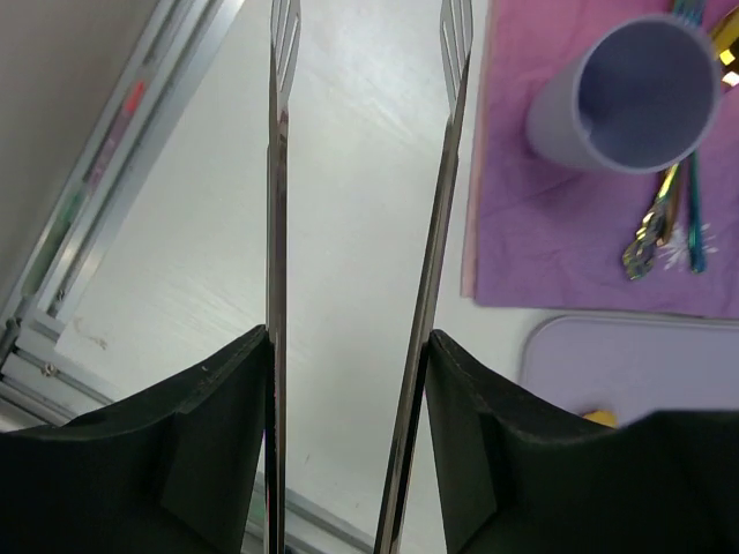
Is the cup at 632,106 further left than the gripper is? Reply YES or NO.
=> NO.
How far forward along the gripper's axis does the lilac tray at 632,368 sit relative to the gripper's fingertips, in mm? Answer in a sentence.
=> The lilac tray at 632,368 lies ahead of the gripper tips, along the gripper axis, by 99 millimetres.
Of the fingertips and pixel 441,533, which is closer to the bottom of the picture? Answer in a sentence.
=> Pixel 441,533 is nearer the bottom of the picture than the fingertips.
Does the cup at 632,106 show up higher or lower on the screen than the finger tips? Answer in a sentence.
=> In the photo, the cup at 632,106 appears higher than the finger tips.
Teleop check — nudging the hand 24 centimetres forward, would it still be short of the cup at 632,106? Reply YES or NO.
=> NO.
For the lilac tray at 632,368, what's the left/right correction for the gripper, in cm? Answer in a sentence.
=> The side-to-side move that centers the gripper on the lilac tray at 632,368 is 22.5 centimetres right.
